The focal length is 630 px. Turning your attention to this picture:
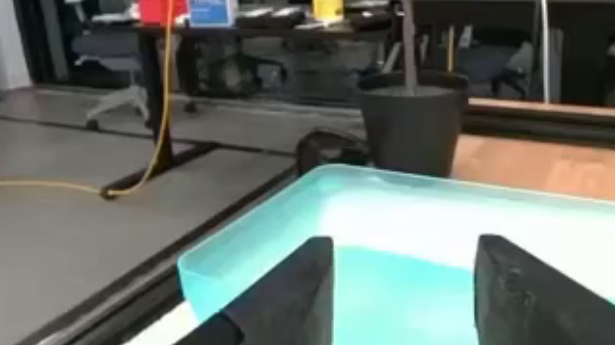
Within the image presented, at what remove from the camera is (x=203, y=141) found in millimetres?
3495

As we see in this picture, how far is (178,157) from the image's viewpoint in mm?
3345

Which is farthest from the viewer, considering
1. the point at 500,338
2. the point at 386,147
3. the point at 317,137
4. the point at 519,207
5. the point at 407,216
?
the point at 317,137

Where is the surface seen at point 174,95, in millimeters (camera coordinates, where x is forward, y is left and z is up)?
(4271, 888, 521)

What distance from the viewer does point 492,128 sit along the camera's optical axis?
766mm

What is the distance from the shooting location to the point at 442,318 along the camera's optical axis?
0.405 meters

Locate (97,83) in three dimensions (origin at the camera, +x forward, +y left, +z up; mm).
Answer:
(4607, 1510, 643)

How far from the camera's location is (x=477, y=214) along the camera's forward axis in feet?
1.475

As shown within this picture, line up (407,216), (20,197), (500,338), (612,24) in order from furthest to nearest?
(20,197)
(612,24)
(407,216)
(500,338)

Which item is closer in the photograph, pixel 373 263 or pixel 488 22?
pixel 373 263

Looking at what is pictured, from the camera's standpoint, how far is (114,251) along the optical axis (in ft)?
7.746

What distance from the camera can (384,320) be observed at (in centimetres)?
40.8

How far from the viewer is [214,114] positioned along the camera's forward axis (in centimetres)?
399.3

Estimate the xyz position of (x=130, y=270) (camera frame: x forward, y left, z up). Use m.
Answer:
(2.225, 0.612, -0.341)

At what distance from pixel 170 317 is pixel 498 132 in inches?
19.23

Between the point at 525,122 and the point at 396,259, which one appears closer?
the point at 396,259

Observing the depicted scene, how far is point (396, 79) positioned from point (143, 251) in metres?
1.854

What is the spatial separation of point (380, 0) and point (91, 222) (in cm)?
147.0

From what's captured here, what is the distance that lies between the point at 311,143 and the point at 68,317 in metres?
1.547

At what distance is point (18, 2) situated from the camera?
182.76 inches

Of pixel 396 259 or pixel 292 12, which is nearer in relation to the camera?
pixel 396 259

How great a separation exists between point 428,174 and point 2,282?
1997 mm

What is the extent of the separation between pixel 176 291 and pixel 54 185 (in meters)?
2.819
